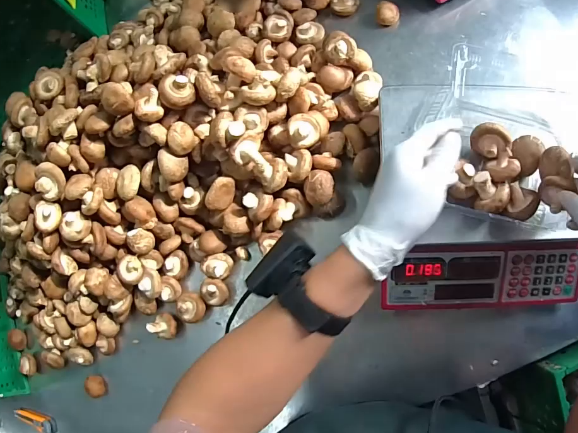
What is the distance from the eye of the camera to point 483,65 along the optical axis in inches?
22.54

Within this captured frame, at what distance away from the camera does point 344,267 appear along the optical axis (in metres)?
0.318

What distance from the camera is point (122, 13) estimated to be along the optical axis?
0.849m

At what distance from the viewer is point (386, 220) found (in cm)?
31.0

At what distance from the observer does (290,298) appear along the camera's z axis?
32.1cm

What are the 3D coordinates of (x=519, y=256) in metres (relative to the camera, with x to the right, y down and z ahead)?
(0.305, 0.055, 0.450)

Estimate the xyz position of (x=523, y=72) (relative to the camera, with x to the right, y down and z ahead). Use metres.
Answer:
(0.402, -0.254, 0.552)

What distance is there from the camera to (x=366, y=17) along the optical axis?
664mm

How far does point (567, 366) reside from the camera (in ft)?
1.361

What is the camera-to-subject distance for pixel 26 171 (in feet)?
1.673

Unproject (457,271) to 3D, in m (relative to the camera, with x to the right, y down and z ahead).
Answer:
(0.220, 0.074, 0.473)

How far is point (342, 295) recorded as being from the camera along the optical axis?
12.45 inches
